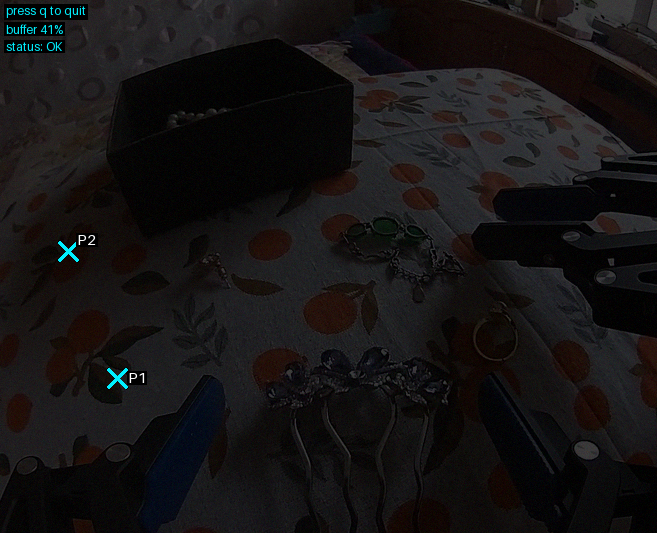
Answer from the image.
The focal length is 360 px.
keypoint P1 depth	5 in
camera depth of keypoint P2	7 in
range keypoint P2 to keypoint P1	4 in
